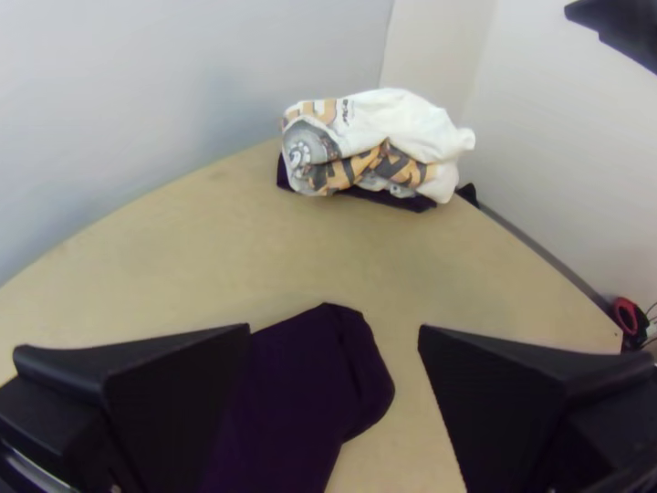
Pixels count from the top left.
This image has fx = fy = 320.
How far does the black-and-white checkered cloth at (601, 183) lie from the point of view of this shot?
not in view
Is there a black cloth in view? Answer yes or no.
yes
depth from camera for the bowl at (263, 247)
bowl not visible
